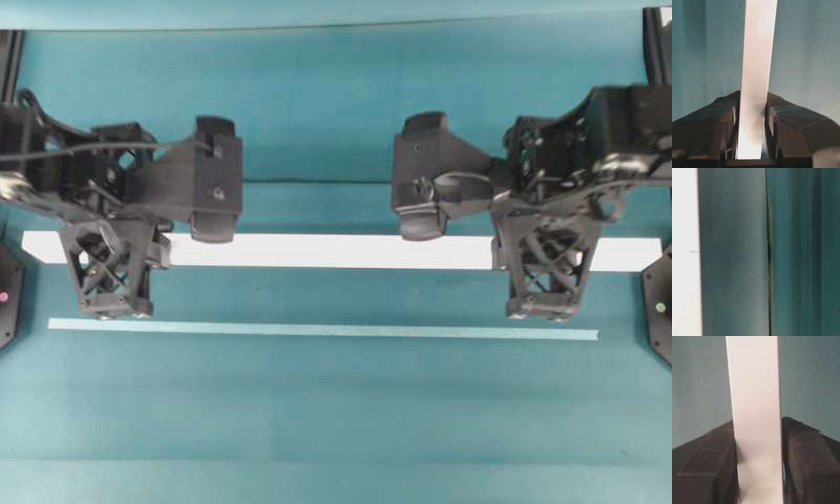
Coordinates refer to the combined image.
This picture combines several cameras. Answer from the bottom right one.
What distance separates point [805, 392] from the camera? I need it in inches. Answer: That's 16.0 inches.
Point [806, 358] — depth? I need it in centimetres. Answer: Its depth is about 39.0 centimetres.
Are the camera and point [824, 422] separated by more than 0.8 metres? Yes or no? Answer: No
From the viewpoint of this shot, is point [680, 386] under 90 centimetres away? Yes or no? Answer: Yes
